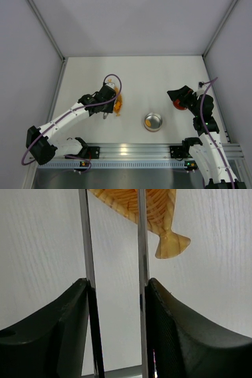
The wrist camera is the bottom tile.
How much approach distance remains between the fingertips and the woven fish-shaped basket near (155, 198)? about 4.0 in
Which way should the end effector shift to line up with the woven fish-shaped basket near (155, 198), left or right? right
